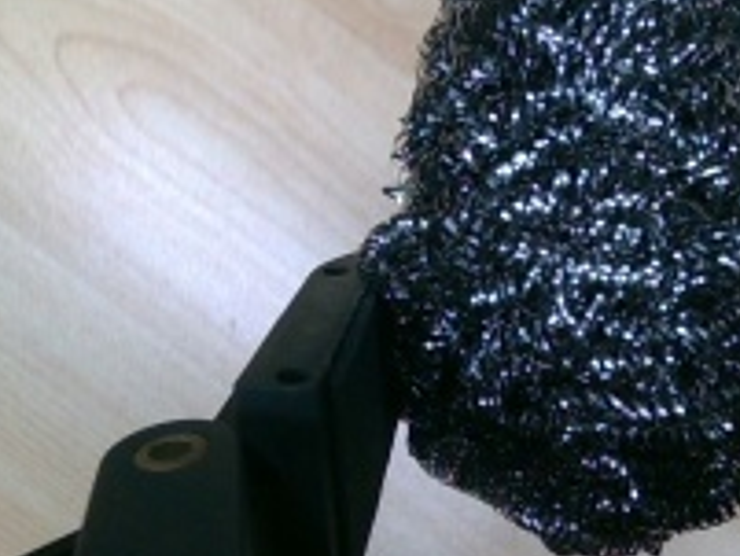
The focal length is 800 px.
The z-distance from the camera to the surface at (594,421) is 72 millimeters.
Comparing the surface at (79,12) with the scourer at (594,230), the nearer to the camera is the scourer at (594,230).
Looking at the surface at (535,101) and the surface at (108,79), the one further back is the surface at (108,79).
Seen from the camera, the surface at (244,421) lies at a depth of 71 millimeters.
The camera sees the surface at (417,377) at a depth of 84 millimeters.
